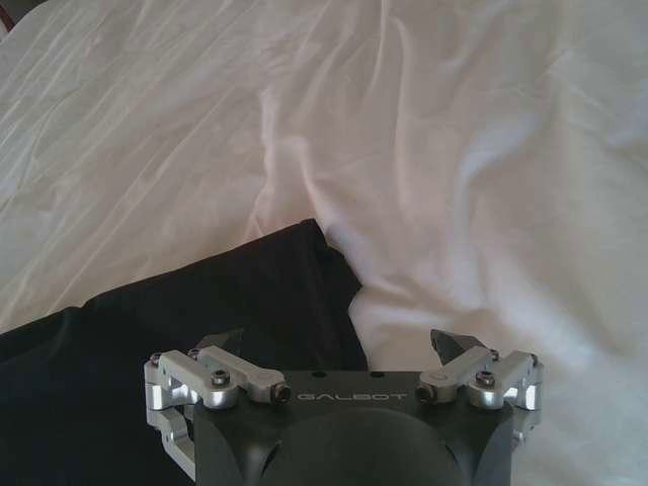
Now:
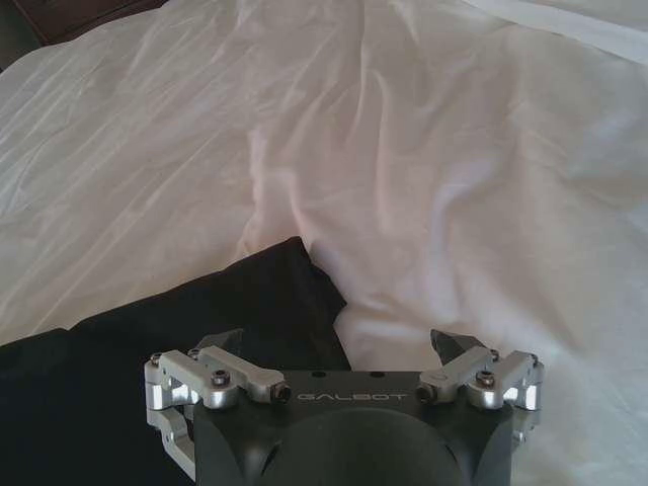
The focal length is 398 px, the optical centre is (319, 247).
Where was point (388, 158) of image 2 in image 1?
[408, 121]
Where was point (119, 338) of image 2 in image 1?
[132, 319]
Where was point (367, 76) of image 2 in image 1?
[387, 24]
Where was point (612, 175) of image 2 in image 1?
out of view
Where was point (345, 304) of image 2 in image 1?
[360, 286]
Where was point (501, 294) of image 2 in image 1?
[529, 280]
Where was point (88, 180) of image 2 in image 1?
[99, 148]
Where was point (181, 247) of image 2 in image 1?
[192, 221]
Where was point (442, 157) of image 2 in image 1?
[469, 120]
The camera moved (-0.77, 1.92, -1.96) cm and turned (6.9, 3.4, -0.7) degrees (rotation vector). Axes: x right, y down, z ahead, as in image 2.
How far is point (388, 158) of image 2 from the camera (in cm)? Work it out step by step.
Match in image 1: (408, 121)
Lens distortion: small
Without the rotation = (408, 121) rotated by (-6.9, -3.4, 0.7) degrees = (382, 174)
Disparity in y = 174 - 158 = 16 px
Pixels from centre = 174 - 247 = -73 px
Depth = (focal length * move down - pixels from centre * move ahead) / disparity = (398 * 1.92 - (-73) * (-1.96)) / 16 = (764.16 - 143.08) / 16 = 621.08 / 16 = 38.8 cm
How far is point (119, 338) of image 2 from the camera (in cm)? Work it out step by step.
Match in image 1: (132, 319)
Lens distortion: small
Without the rotation = (132, 319) rotated by (-6.9, -3.4, 0.7) degrees = (95, 370)
Disparity in y = 370 - 338 = 32 px
Pixels from centre = 370 - 247 = 123 px
Depth = (focal length * move down - pixels from centre * move ahead) / disparity = (398 * 1.92 - 123 * (-1.96)) / 32 = (764.16 - (-241.08)) / 32 = 1005.24 / 32 = 31.4 cm
